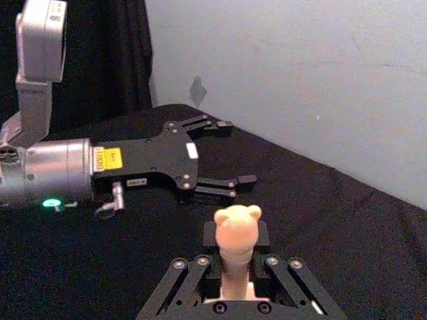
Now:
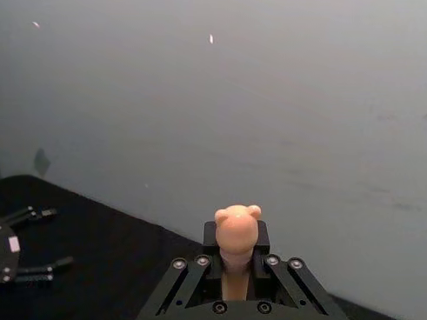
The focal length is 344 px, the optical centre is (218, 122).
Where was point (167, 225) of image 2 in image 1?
[340, 167]
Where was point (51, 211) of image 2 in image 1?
[227, 123]
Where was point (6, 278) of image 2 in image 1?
[186, 185]
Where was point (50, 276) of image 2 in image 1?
[233, 193]
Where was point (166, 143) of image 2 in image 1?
[354, 64]
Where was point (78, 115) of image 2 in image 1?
[242, 35]
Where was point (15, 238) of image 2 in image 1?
[192, 145]
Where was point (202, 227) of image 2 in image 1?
[392, 173]
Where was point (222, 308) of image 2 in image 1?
on the gripper
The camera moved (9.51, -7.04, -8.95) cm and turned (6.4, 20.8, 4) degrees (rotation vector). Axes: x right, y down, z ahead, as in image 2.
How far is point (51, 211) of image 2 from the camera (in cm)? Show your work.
In image 1: (227, 123)
Lens distortion: small
Without the rotation = (227, 123) rotated by (-6.4, -20.8, -4) degrees = (99, 167)
Parallax in x = 99 − 51 = 48 px
Pixels from centre = 99 − 218 = -119 px
Depth = (focal length × move right − pixels from centre × move ahead) / parallax = (344 × 9.51 − (-119) × (-8.95)) / 48 = (3271.44 − 1065.05) / 48 = 2206.39 / 48 = 46.0 cm
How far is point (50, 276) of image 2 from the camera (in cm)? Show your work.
In image 1: (233, 193)
Lens distortion: small
Without the rotation = (233, 193) rotated by (-6.4, -20.8, -4) degrees = (110, 243)
Parallax in x = 110 − 50 = 60 px
Pixels from centre = 110 − 218 = -108 px
Depth = (focal length × move right − pixels from centre × move ahead) / parallax = (344 × 9.51 − (-108) × (-8.95)) / 60 = (3271.44 − 966.6) / 60 = 2304.84 / 60 = 38.4 cm
